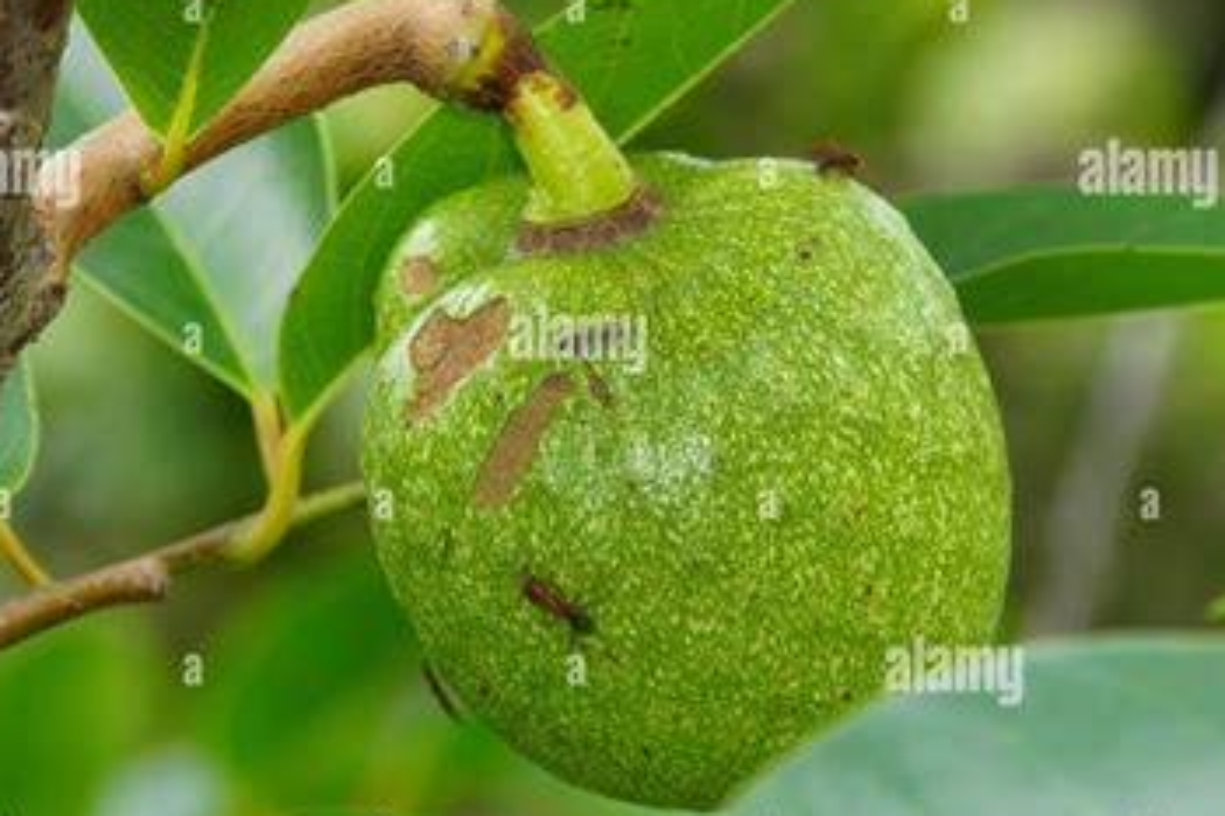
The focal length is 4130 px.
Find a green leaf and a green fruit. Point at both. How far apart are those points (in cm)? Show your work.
Green leaf: at (610, 75), depth ≈ 55.4 cm
Green fruit: at (680, 471), depth ≈ 49.4 cm
Difference in the image plane ≈ 5.3 cm
Depth difference = 55.4 - 49.4 = 6.0 cm
Straight-line distance = sqrt(difference in the image plane^2 + depth difference^2) = sqrt(5.3^2 + 6.0^2) = 8.0 cm
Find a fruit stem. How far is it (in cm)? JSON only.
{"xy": [537, 117], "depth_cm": 51.8}
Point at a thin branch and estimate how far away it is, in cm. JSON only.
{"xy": [106, 590], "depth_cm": 53.3}
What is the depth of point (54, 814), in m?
0.714
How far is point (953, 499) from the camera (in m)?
0.507
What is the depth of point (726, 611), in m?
0.495
